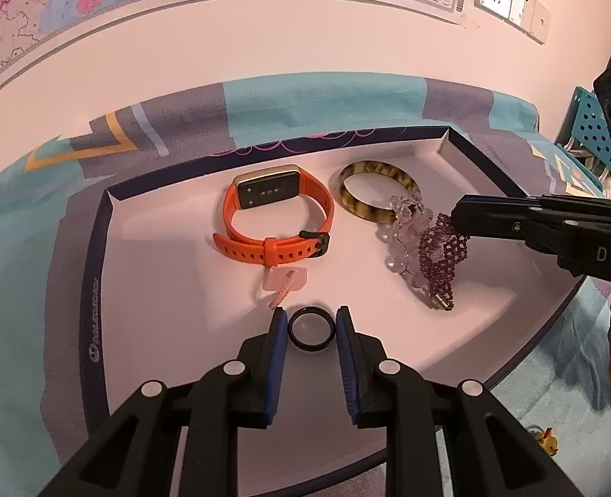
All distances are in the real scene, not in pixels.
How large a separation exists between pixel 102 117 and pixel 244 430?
287 millimetres

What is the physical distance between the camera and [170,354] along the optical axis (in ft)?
0.381

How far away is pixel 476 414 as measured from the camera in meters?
0.053

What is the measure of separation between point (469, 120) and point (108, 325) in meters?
0.494

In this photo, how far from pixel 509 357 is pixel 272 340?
135mm

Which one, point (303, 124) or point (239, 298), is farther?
point (303, 124)

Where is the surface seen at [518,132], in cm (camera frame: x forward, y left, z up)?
(33.1, -35.9, 19.6)

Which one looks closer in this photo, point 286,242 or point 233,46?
point 286,242

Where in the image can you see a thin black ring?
[310, 336]

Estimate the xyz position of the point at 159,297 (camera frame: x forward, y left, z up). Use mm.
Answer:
(134, 81, -27)

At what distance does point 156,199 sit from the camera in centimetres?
16.9

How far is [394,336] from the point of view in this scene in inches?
5.07

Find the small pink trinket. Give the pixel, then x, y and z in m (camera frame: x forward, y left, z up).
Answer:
[284,284], at (0.141, 0.011, -0.019)

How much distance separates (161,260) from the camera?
0.149 m

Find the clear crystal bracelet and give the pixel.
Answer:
(401, 237)

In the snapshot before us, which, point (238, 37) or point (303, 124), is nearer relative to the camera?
point (238, 37)

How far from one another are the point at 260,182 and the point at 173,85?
16.5 centimetres

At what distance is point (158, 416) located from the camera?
5.6 cm

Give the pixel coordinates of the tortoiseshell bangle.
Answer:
[379, 194]

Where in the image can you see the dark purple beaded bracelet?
(439, 255)

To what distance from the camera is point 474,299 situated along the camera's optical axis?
0.466 feet

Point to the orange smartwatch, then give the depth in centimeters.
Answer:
(278, 219), 17.2 centimeters

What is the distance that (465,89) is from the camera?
314mm
